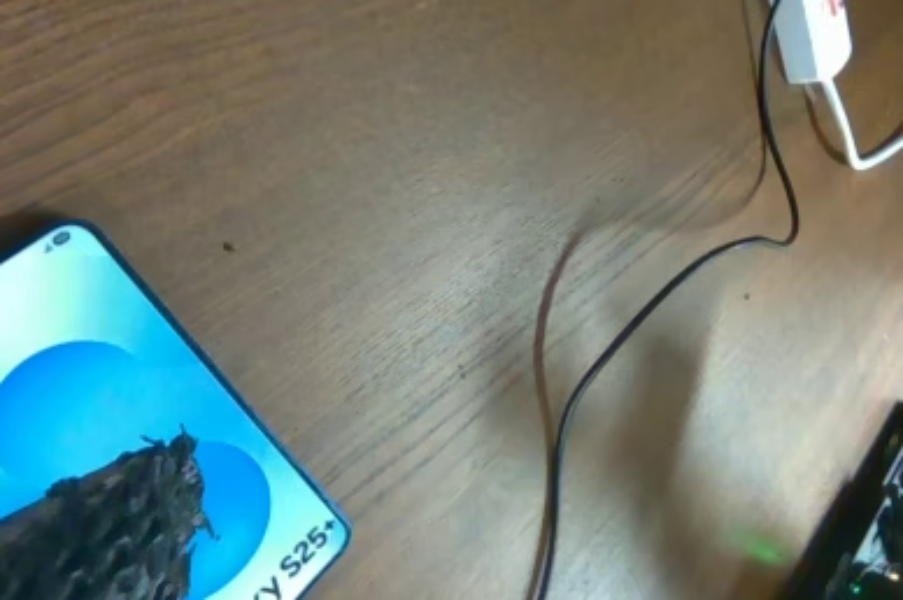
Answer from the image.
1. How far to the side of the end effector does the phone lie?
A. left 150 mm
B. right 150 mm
A. left 150 mm
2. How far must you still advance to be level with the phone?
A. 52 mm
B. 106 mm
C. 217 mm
B. 106 mm
